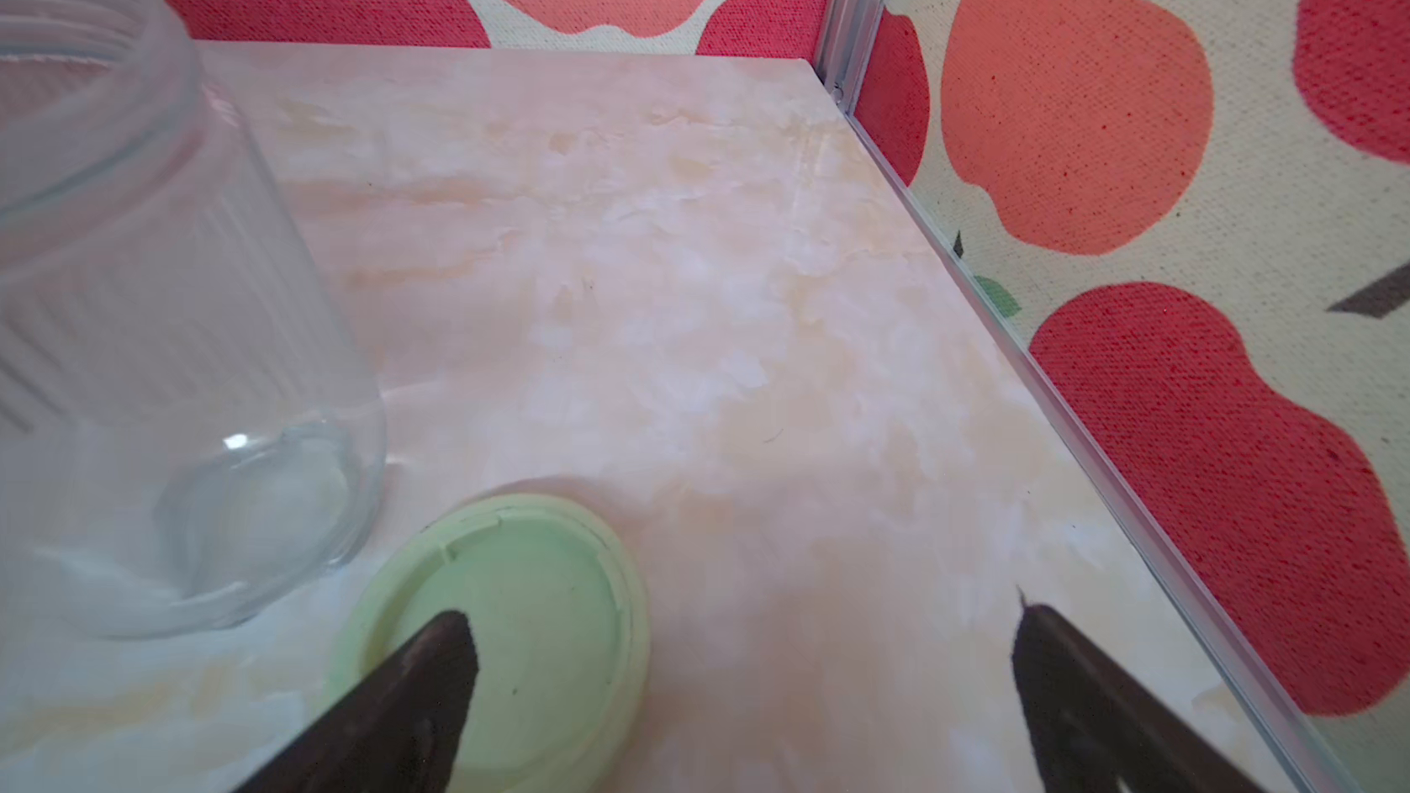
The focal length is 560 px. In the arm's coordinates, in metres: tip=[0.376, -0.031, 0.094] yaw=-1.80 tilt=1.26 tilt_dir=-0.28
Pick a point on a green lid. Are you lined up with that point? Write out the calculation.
Green lid: at (523, 561)
Spot straight below the gripper: (692, 750)
Gap right in the image ≈ -0.055 m
Gap up in the image ≈ 0.041 m
Image right, in the arm's axes = (cos(yaw), sin(yaw)) = (cos(-1.80), sin(-1.80)) = (-0.227, -0.974)
Image up, in the arm's axes = (-sin(yaw), cos(yaw)) = (0.974, -0.227)
Move = gap right · image right + gap up · image up = -0.055 · (-0.227, -0.974) + 0.041 · (0.974, -0.227) = (0.052, 0.044) m
Goal = tip + move = (0.376, -0.031) + (0.052, 0.044) = (0.428, 0.013) m
Distance to move = √(0.052² + 0.044²) = 0.068 m
Lined up (within 0.02 m)? 0.068 ≥ 0.02, so no
